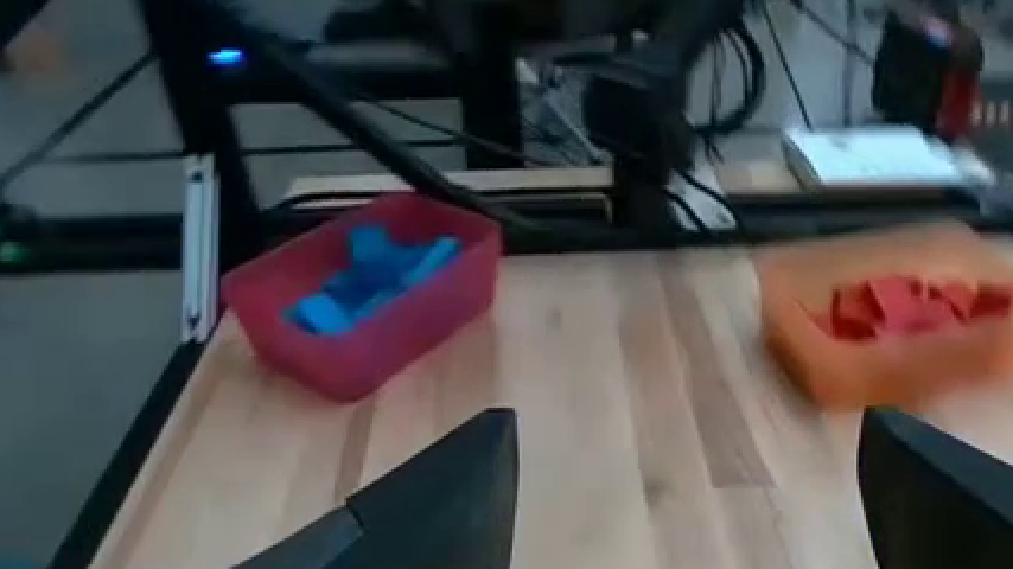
the red tray at 345,366 physical width = 19.8 centimetres
the red tray at 345,366 / the orange tray at 888,371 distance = 37.1 centimetres
